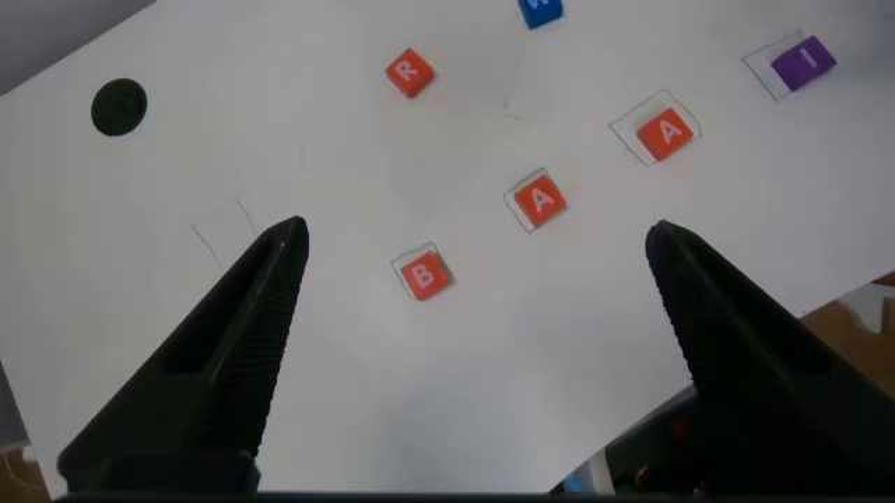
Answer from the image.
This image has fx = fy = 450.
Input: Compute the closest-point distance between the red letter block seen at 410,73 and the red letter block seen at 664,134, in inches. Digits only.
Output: 7.1
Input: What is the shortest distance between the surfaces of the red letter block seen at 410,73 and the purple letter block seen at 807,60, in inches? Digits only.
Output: 11.1
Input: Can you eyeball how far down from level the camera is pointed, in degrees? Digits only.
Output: 81
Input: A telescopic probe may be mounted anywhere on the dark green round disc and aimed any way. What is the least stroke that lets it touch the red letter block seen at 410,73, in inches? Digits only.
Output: 9.5
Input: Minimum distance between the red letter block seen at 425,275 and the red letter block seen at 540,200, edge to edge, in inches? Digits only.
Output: 3.1
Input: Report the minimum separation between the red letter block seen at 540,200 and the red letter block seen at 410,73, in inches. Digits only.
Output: 4.9
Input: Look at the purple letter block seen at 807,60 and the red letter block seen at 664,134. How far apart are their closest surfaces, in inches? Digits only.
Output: 3.5
